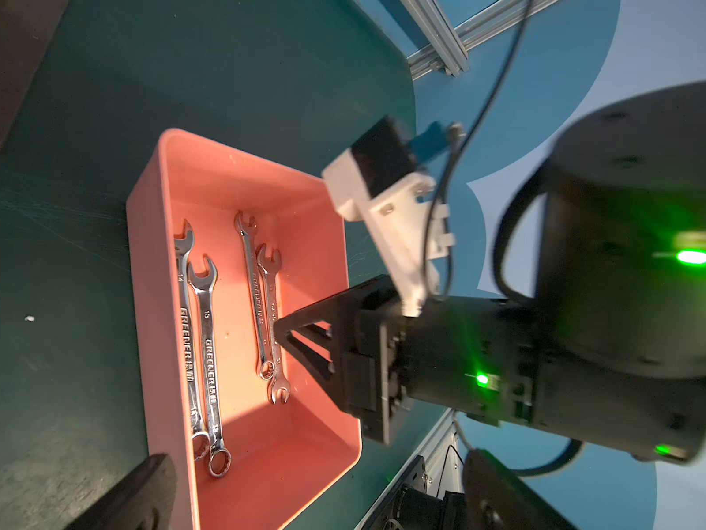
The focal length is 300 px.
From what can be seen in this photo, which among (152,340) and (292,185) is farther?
(292,185)

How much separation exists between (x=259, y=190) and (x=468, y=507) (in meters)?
0.220

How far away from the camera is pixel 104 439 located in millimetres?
172

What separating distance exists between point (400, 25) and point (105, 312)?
1.995ft

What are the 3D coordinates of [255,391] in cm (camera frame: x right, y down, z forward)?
(-9.3, 11.2, 26.8)

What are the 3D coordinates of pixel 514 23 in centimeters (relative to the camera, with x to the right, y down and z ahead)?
(28.6, -40.6, 58.0)

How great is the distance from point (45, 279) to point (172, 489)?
0.513 ft

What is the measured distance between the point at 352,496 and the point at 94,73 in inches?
18.86

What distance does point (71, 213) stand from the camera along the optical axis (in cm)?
16.7

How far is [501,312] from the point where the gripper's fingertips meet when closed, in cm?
9.6

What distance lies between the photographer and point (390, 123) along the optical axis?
148 millimetres

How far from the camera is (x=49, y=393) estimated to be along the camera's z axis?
6.00 inches

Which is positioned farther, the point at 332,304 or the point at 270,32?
the point at 270,32

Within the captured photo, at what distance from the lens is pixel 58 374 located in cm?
15.7

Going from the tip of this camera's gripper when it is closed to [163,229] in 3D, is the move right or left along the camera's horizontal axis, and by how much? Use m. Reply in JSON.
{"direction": "left", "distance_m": 0.087}

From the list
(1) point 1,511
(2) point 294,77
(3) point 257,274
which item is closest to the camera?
(1) point 1,511

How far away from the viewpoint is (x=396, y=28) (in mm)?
547

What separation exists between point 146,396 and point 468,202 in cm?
60.6

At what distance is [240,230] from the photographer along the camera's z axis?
26.5 cm

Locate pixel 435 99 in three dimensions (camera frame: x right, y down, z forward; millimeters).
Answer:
(165, -319, 645)

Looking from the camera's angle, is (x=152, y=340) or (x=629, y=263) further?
(x=152, y=340)

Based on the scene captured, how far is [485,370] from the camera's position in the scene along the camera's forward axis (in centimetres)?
13.7

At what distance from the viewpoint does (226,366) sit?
0.245 m

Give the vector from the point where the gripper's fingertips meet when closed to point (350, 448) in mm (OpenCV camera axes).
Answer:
(7, 104, 174)

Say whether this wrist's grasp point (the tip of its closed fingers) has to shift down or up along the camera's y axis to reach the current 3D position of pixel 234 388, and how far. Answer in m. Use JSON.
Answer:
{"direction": "down", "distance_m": 0.050}

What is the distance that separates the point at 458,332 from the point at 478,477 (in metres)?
0.067

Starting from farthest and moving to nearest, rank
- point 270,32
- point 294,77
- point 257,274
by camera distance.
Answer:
point 294,77
point 270,32
point 257,274
